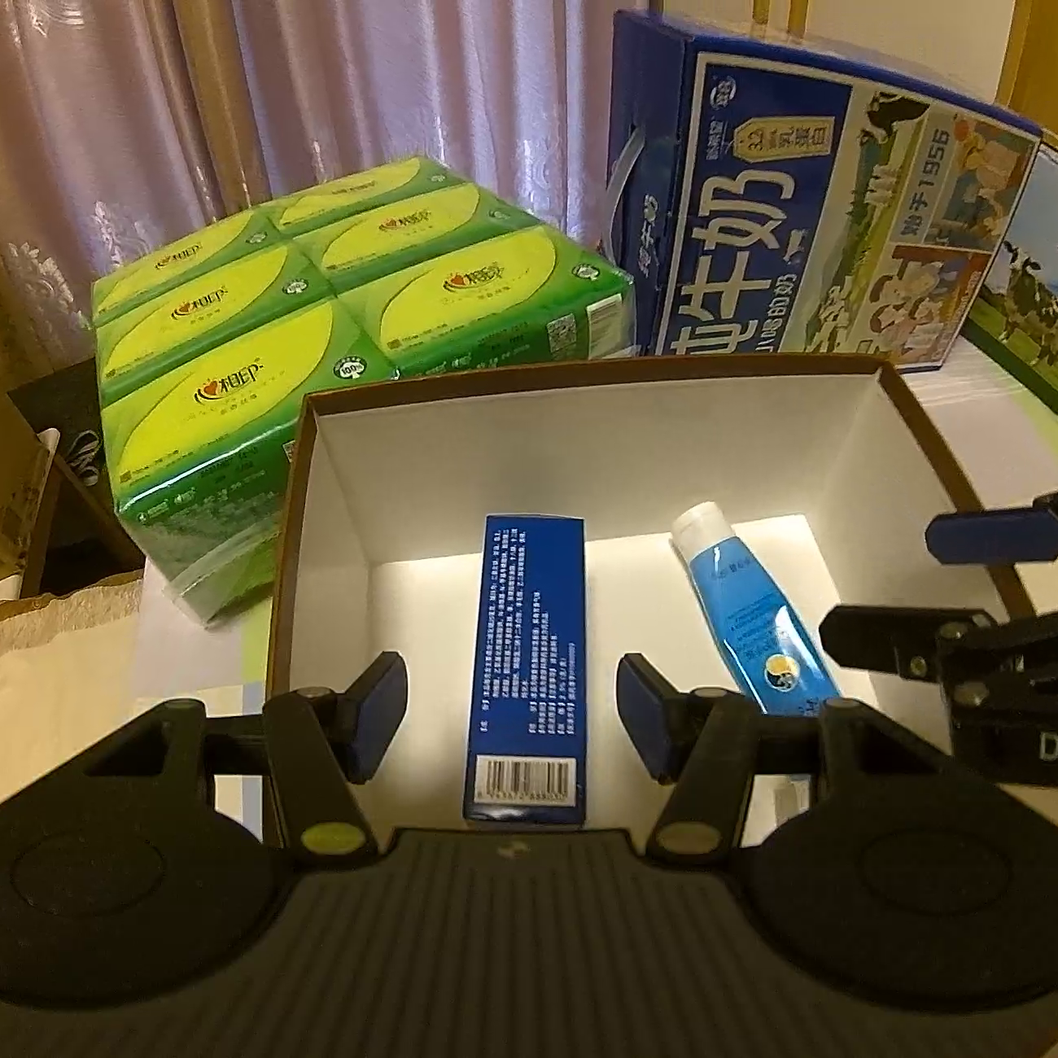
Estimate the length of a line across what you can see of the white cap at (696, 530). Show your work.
Real span ~ 2.8 cm
Opposite edges: (675, 544), (722, 514)
Span in the image = sqrt((722 - 675)**2 + (544 - 514)**2) = 56 px
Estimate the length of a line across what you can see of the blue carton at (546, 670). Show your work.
Real span ~ 3.9 cm
Opposite edges: (474, 667), (586, 672)
Span in the image = sqrt((586 - 474)**2 + (672 - 667)**2) = 112 px
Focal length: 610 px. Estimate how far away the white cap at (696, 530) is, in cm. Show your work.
Depth = focal length * real span / span in the image = 610 * 2.8 / 56 = 30.5 cm
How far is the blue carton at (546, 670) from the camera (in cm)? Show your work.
Depth = focal length * real span / span in the image = 610 * 3.9 / 112 = 21.2 cm
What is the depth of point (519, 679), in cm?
20.2
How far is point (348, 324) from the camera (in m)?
0.271
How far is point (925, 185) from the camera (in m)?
0.256
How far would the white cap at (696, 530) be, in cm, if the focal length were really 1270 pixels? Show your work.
Depth = focal length * real span / span in the image = 1270 * 2.8 / 56 = 63.5 cm
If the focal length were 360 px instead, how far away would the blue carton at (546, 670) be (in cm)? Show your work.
Depth = focal length * real span / span in the image = 360 * 3.9 / 112 = 12.5 cm
